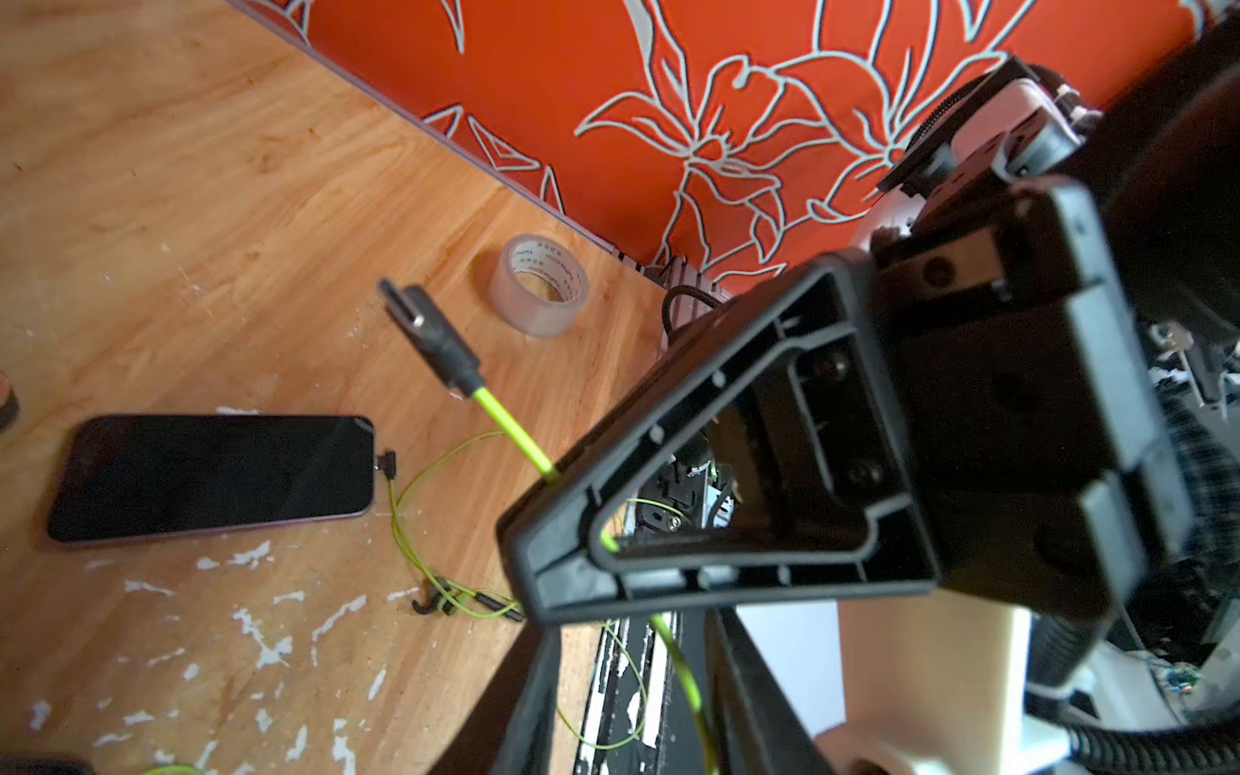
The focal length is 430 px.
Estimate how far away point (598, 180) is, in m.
0.628
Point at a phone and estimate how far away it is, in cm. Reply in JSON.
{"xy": [161, 475], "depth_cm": 25.7}
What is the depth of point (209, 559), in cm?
25.3
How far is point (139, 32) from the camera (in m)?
0.399
